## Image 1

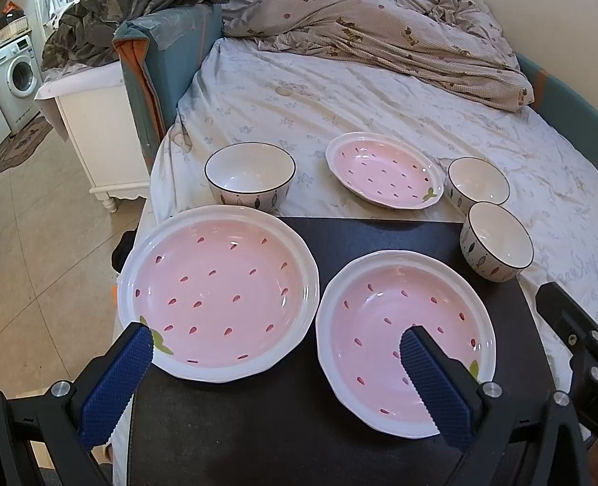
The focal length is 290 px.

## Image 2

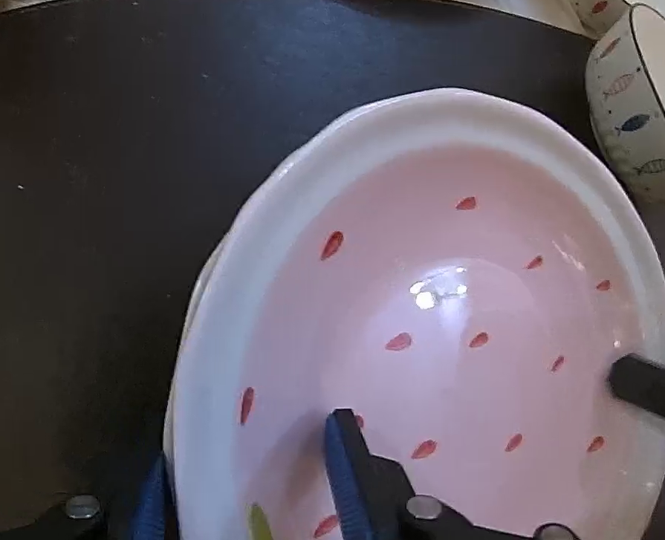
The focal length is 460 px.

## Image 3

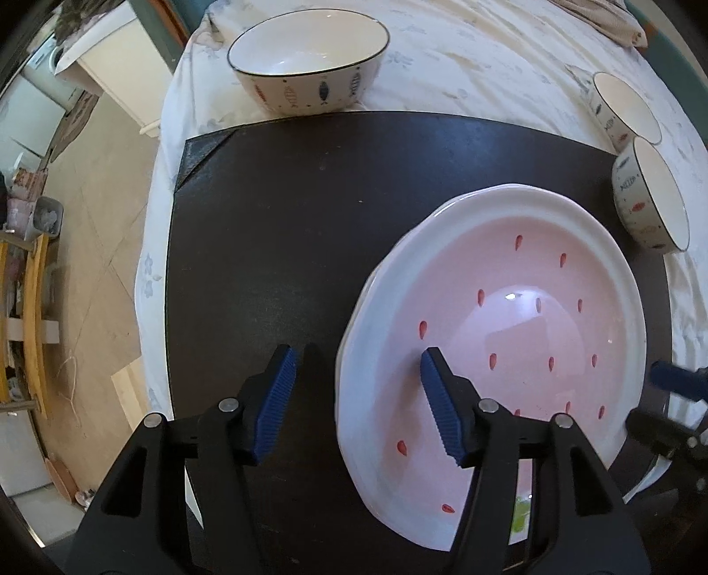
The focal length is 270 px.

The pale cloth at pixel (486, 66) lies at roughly 8 inches from the camera.
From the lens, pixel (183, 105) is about 7 inches away.
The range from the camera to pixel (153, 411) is 6 inches.
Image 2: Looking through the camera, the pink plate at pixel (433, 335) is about 6 inches away.
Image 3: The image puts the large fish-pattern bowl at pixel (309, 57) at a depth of 7 inches.
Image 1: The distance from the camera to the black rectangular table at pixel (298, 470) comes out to 8 inches.
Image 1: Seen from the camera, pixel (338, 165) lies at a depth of 18 inches.
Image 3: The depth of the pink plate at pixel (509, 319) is 5 inches.
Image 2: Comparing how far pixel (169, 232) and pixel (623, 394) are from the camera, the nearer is pixel (169, 232).
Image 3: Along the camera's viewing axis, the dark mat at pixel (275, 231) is 6 inches out.
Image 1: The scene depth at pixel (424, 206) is 15 inches.
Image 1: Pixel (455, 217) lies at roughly 16 inches from the camera.
